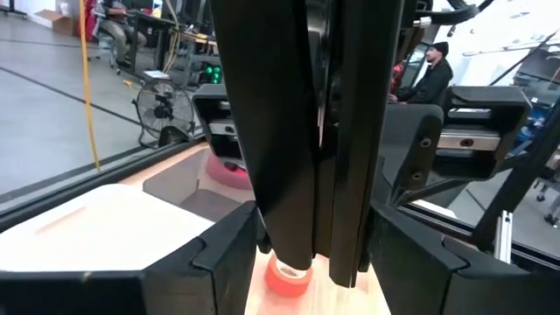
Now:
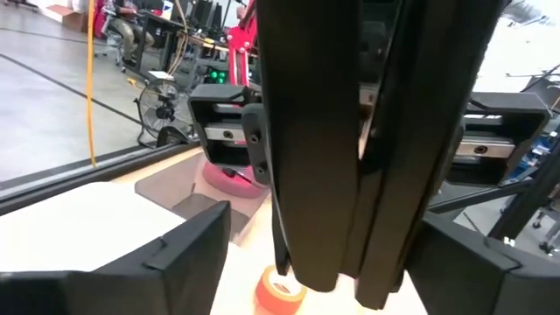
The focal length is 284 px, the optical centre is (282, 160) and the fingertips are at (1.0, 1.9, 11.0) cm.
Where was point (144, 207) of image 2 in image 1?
[153, 205]
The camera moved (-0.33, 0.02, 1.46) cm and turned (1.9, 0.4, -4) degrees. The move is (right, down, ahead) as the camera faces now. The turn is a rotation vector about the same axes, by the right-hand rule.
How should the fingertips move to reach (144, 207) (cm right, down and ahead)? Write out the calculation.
Same point in image 1: (153, 205)
Lens distortion: small
With the camera's turn undone = (153, 205) rotated by (-1.9, -0.4, 4) degrees = (147, 206)
Parallax in x = 147 - 144 = 3 px, too small to triangulate
Depth by eye: about 31.6 cm
Right of the camera = (x - centre x) * depth / focal length = (144 - 282) * 31.6 / 284 = -15.4 cm
Down from the camera = (y - centre y) * depth / focal length = (207 - 160) * 31.6 / 284 = 5.2 cm
Offset = (right, down, depth) - fingertips = (-15.4, 5.2, 31.6) - (1.0, 1.9, 11.0) = (-16.4, 3.3, 20.6) cm
Is that point where the fingertips would close? no
